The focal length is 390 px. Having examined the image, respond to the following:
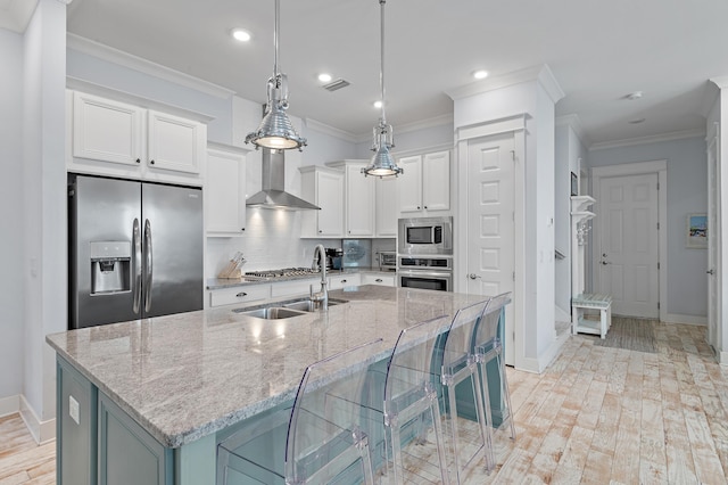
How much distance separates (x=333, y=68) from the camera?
12.1ft

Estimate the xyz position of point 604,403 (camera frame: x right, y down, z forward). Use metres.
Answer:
(1.91, 1.28, 3.10)

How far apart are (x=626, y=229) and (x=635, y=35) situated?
4.20 m

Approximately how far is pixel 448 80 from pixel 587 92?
5.31 feet

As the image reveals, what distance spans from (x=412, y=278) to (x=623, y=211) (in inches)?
165

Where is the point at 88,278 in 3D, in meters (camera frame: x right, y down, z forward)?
(-1.89, 0.25, 2.67)

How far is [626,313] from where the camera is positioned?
6430 mm

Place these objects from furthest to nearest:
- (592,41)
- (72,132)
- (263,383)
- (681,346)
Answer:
(681,346) > (592,41) > (72,132) > (263,383)

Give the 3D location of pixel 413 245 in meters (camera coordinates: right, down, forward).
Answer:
(0.60, 0.03, 4.71)

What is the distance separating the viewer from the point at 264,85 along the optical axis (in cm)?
409

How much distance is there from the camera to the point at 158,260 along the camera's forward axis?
3025mm

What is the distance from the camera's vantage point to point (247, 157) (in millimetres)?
4496

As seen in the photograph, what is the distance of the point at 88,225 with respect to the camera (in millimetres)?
2686

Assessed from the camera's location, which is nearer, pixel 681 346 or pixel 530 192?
pixel 530 192

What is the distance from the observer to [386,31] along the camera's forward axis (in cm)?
301

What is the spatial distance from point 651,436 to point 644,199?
488cm

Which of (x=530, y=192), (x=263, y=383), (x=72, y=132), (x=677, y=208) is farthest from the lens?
(x=677, y=208)

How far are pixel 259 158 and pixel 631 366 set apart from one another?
15.1 ft

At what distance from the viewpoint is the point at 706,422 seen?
2.77 metres

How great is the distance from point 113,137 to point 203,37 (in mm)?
1049

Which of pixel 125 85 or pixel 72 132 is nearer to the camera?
pixel 72 132

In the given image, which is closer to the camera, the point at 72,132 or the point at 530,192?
the point at 72,132

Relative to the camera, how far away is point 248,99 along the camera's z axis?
14.6 feet
